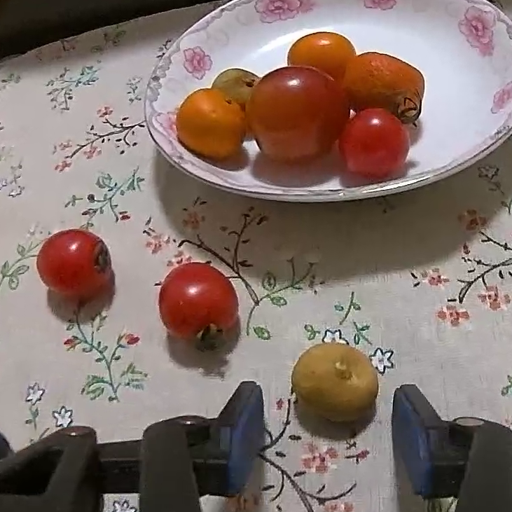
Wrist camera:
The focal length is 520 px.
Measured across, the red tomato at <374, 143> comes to 1.1 inches.
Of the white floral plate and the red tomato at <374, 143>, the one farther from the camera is the white floral plate.
